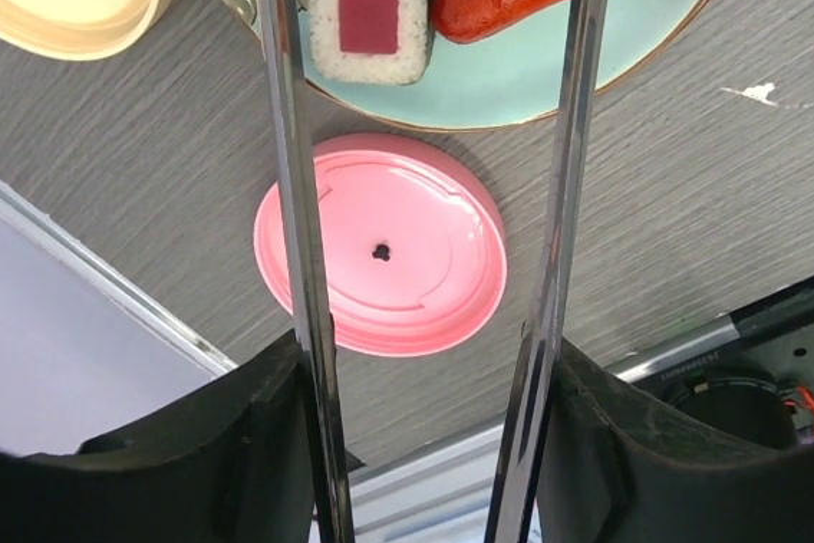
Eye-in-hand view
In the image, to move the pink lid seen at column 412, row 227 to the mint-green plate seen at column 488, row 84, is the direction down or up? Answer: up
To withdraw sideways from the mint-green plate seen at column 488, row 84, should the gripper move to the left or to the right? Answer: left
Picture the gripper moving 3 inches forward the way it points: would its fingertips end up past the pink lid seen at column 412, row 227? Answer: no
